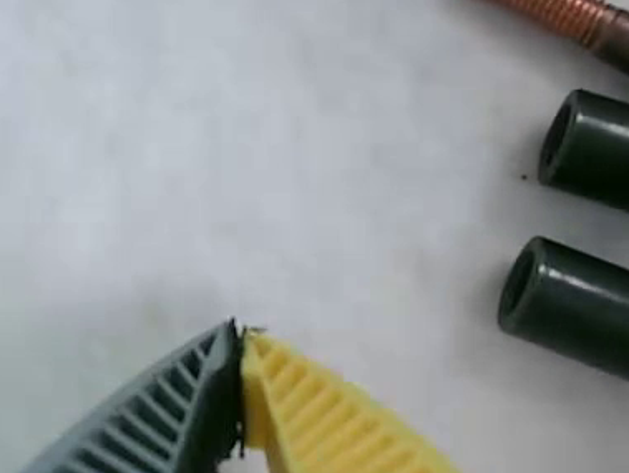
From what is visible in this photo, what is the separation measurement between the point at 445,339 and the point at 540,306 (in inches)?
0.80

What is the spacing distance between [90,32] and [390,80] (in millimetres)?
62

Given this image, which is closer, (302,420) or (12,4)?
(302,420)

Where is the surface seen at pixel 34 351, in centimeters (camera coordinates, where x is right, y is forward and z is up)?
(-5.3, 14.1, -2.2)

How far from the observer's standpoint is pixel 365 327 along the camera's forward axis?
14.1cm

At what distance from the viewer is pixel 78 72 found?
0.491 ft

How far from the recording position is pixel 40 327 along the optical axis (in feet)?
0.466

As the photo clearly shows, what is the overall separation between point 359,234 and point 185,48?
0.052m

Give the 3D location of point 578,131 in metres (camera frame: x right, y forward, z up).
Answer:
(0.046, 0.132, 0.018)

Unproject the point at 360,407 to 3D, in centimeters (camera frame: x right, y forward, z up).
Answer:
(0.6, 10.4, -2.4)

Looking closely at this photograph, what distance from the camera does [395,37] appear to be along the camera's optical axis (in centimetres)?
14.9

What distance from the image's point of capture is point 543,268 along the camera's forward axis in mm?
128

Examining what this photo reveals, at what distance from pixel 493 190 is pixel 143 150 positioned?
69 millimetres

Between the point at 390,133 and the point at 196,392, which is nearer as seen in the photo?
the point at 196,392

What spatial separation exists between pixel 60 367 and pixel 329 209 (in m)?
0.059

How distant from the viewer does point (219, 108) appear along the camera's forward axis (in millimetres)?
148

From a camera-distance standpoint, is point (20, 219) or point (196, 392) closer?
point (196, 392)

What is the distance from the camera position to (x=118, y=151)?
5.78 inches

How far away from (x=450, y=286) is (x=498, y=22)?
0.176 ft

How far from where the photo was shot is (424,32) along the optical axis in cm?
14.9

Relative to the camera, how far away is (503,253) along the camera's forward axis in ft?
0.468
